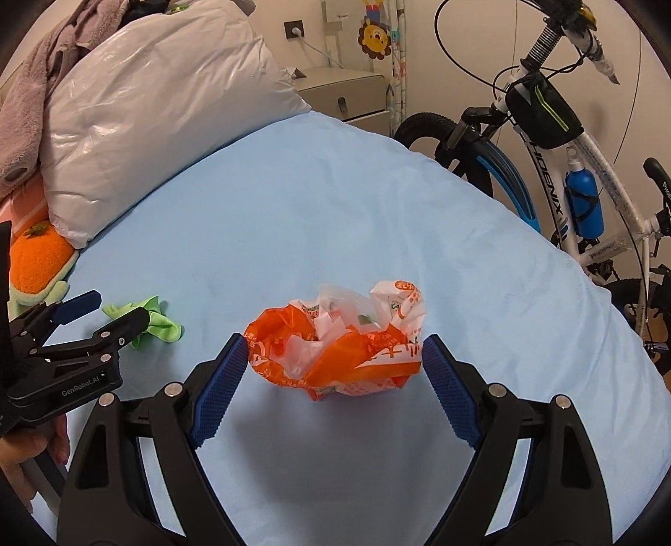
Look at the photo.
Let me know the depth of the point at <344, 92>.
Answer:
29.1 inches
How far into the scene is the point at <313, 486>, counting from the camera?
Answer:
4.4 inches
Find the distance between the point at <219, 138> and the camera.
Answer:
13.9 inches
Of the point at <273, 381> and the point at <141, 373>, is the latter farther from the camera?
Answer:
yes
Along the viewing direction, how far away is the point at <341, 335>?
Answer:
4.9 inches
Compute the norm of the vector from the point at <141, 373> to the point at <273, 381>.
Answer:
5.8 inches
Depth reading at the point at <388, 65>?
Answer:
29.6 inches
